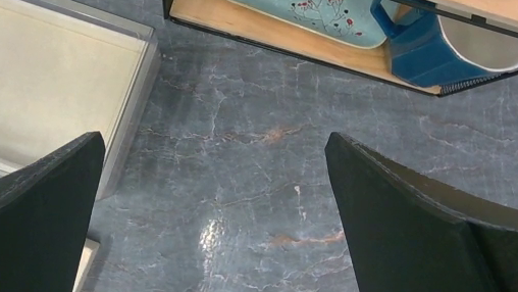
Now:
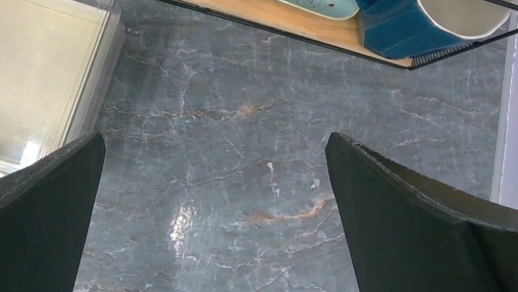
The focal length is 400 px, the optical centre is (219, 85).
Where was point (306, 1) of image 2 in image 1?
[334, 30]
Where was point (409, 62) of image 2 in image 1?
[438, 90]
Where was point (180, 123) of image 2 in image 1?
[211, 145]
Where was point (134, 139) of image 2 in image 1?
[167, 159]
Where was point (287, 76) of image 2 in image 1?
[314, 101]
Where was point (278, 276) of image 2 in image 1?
out of view
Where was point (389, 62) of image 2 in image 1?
[417, 89]
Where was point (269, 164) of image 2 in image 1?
[296, 188]
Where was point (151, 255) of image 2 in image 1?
[180, 272]
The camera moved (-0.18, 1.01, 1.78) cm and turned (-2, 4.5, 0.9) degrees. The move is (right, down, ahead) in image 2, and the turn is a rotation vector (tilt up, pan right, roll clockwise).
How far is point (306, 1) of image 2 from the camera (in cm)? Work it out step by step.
In image 1: (334, 30)
Lens distortion: small
With the camera's turn undone = (334, 30) rotated by (2, -4.5, -0.9) degrees = (300, 15)
Disparity in y = 15 - 1 = 14 px
Pixels from centre = 15 - 85 = -70 px
Depth = (focal length · move down - pixels from centre · move ahead) / disparity = (400 · 1.01 - (-70) · 1.78) / 14 = (404 - (-124.6)) / 14 = 528.6 / 14 = 37.8 cm
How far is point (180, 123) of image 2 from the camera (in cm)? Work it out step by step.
In image 1: (211, 145)
Lens distortion: small
With the camera's turn undone = (211, 145) rotated by (2, -4.5, -0.9) degrees = (180, 131)
Disparity in y = 131 - 123 = 8 px, too small to triangulate
Depth by eye ≈ 37.1 cm
